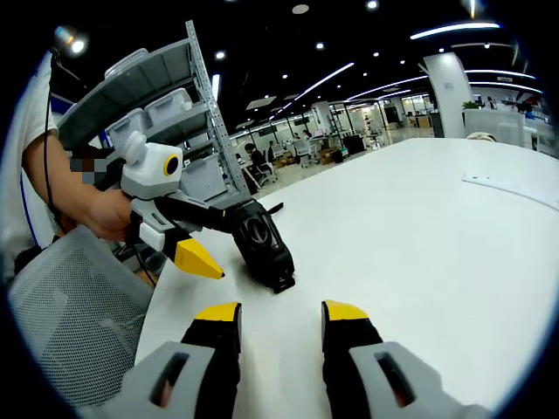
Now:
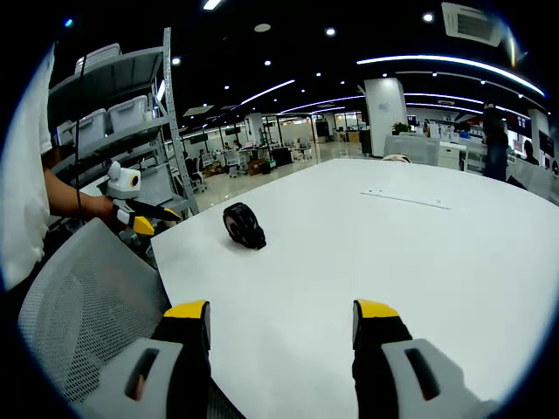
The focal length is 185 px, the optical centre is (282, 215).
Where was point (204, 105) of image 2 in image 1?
[266, 96]
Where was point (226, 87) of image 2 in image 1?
[284, 76]
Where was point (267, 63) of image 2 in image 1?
[319, 46]
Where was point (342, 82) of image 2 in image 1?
[402, 62]
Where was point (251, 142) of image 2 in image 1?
[320, 131]
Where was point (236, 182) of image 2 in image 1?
[308, 171]
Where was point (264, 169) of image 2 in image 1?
[336, 158]
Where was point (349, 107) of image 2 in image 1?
[415, 90]
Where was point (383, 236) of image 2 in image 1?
[517, 281]
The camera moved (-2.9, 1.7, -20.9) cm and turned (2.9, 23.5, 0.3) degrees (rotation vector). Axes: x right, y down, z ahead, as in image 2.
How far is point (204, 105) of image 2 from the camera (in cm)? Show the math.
Same point in image 1: (266, 96)
Lens distortion: too large to triangulate
Depth by eye ≈ 452.0 cm
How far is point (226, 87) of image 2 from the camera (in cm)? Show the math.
Same point in image 1: (284, 76)
Lens distortion: too large to triangulate
Depth by eye ≈ 388.5 cm
